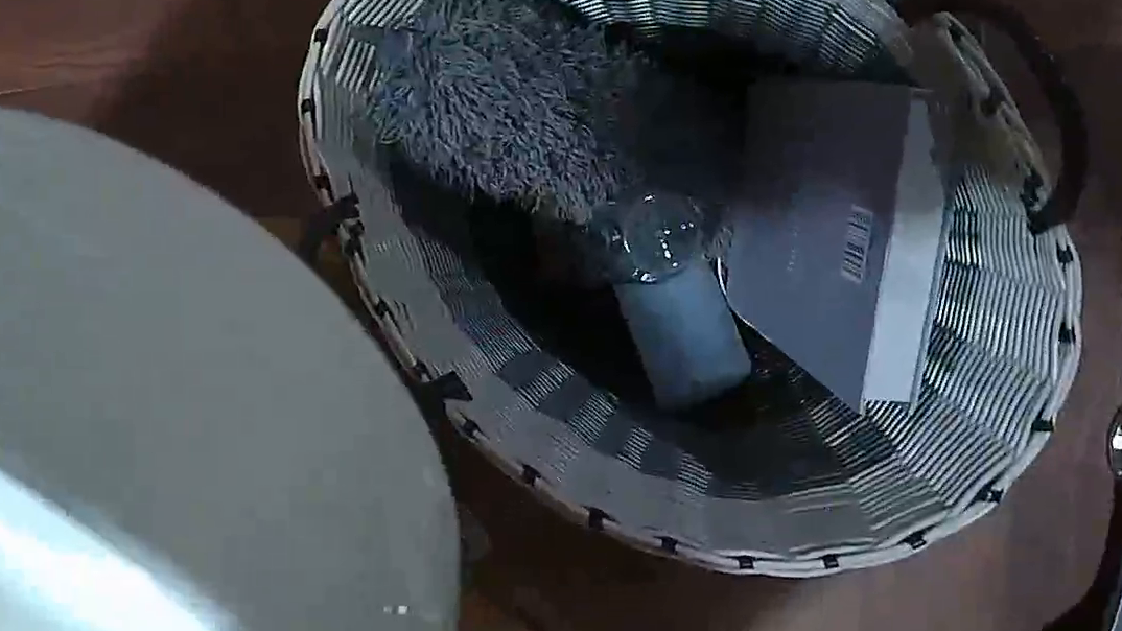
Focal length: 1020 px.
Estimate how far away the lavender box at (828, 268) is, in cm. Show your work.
Physical size ≈ 16.3 cm
Edge pixels: (817, 381), (848, 79)
Apparent size = sqrt((848 - 817)^2 + (381 - 79)^2) = 304 px
Depth = focal length * physical size / apparent size = 1020 * 16.3 / 304 = 54.7 cm
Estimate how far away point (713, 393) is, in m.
0.73
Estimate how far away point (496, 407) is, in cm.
56.2
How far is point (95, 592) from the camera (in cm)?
17.1
